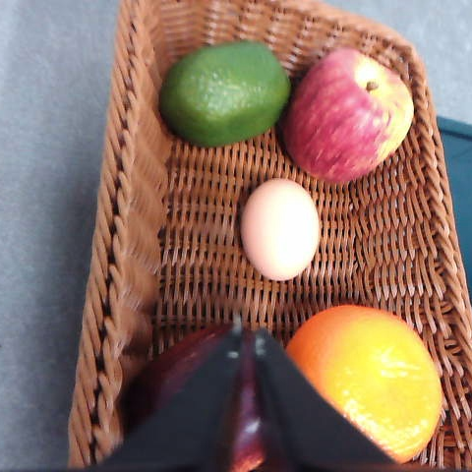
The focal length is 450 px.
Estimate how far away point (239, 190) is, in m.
0.278
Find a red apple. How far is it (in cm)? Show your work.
Location: (348, 120)
Edge pixels: (312, 174), (380, 65)
Size in the image = √((380 - 312)² + (174 - 65)²) = 128 px
Actual size ≈ 7.5 cm
Depth = focal length · actual size / size in the image = 450 · 7.5 / 128 = 26.4 cm
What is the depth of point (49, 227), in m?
0.241
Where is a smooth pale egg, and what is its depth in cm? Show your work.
Location: (280, 230)
Edge pixels: (280, 179), (280, 280)
Size in the image = 280 - 179 = 101 px
Actual size ≈ 5.7 cm
Depth = focal length · actual size / size in the image = 450 · 5.7 / 101 = 25.4 cm
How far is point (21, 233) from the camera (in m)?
0.235
